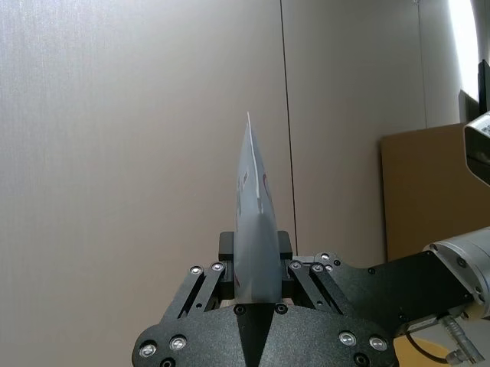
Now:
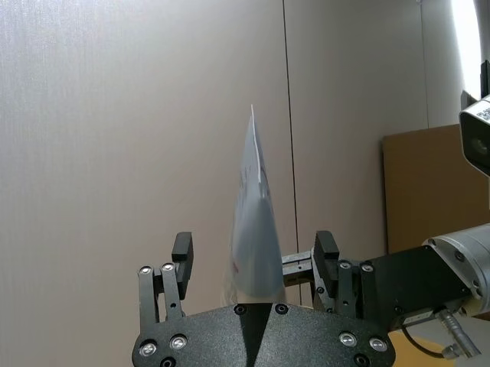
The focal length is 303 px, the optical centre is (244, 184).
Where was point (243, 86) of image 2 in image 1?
[240, 88]
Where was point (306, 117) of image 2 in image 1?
[304, 118]
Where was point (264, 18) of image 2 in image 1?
[261, 20]
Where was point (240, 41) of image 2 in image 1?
[238, 43]
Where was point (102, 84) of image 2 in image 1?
[100, 87]
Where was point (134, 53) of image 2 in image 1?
[132, 55]
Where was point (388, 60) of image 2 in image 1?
[386, 61]
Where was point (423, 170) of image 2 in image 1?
[421, 169]
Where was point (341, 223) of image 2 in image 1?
[339, 223]
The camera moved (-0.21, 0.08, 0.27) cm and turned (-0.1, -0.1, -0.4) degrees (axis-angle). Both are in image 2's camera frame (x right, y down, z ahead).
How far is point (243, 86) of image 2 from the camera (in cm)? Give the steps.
Match in image 1: (240, 88)
Lens distortion: small
Corrected for the turn = (240, 88) rotated by (0.1, 0.1, 0.4) degrees = (241, 87)
Shift in x = 241 - 243 = -2 px, too small to triangulate
Depth by eye ≈ 56.0 cm
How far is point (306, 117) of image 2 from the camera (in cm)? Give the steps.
Match in image 1: (304, 118)
Lens distortion: small
Corrected for the turn = (304, 118) rotated by (0.1, 0.1, 0.4) degrees = (305, 118)
Shift in x = 305 - 306 = -1 px, too small to triangulate
Depth by eye ≈ 69.1 cm
